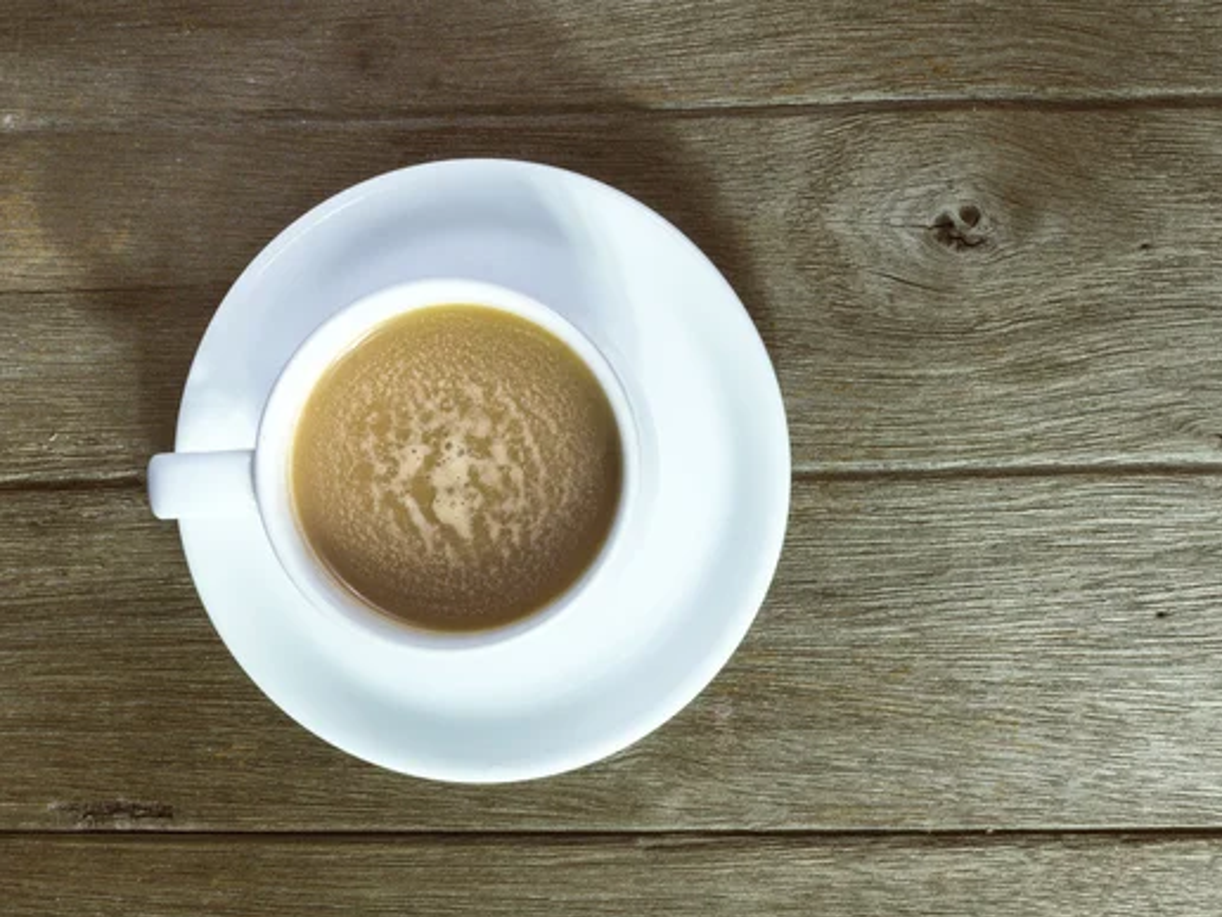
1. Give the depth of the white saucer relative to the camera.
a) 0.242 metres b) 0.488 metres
b
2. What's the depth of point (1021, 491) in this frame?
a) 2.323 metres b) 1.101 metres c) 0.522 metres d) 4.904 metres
c
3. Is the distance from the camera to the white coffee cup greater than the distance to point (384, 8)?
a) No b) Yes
a
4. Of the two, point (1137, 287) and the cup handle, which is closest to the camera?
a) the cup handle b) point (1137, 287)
a
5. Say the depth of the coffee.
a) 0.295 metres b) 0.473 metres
b
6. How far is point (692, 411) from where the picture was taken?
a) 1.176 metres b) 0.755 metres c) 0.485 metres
c
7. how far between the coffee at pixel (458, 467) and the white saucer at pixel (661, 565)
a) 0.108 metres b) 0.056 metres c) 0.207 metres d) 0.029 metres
b
